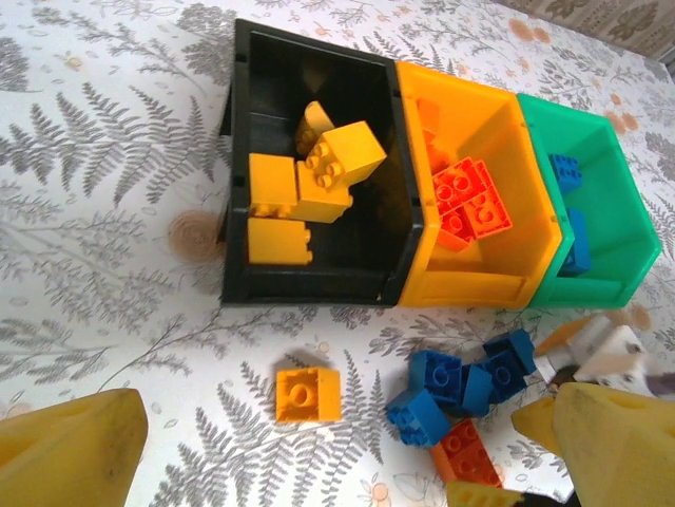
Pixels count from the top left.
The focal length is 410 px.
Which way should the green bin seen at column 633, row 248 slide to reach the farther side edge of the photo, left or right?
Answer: Left
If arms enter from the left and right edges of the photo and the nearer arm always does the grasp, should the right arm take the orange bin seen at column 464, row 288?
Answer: Yes
